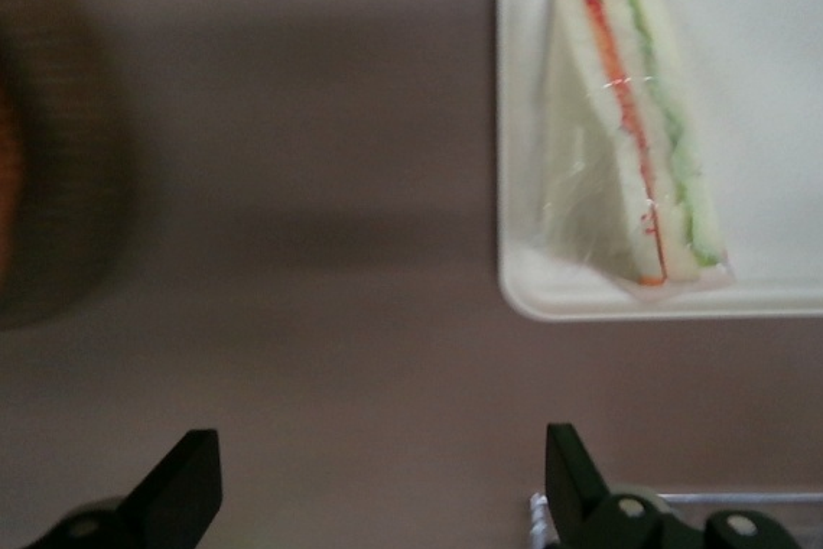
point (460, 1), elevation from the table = 0 cm
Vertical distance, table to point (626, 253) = 4 cm
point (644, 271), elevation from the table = 5 cm
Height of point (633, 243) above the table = 5 cm
